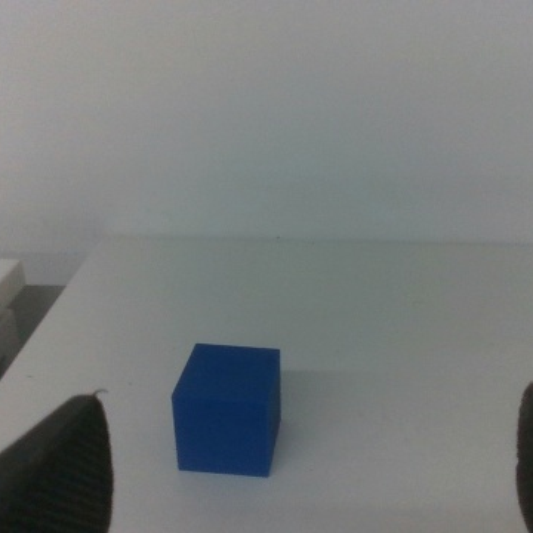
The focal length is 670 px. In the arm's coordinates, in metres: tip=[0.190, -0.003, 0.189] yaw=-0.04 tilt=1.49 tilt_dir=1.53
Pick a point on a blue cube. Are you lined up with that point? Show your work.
Blue cube: pixel (225, 407)
Where the gripper would land, going straight down: below the picture
Gap right in the picture ≈ -0.034 m
Gap up in the picture ≈ 0.182 m
Picture right, in the arm's axes = (cos(yaw), sin(yaw)) = (cos(-0.04), sin(-0.04)) = (0.999, -0.040)
Picture up, in the arm's axes = (-sin(yaw), cos(yaw)) = (0.040, 0.999)
Move = gap right × picture right + gap up × picture up = -0.034 × (0.999, -0.040) + 0.182 × (0.040, 0.999) = (-0.027, 0.183) m
New position = tip + move = (0.190, -0.003) + (-0.027, 0.183) = (0.163, 0.180) m
Distance to move = √((-0.027)² + 0.183²) = 0.185 m
Lined up (within 0.02 m)? 0.185 ≥ 0.02, so no
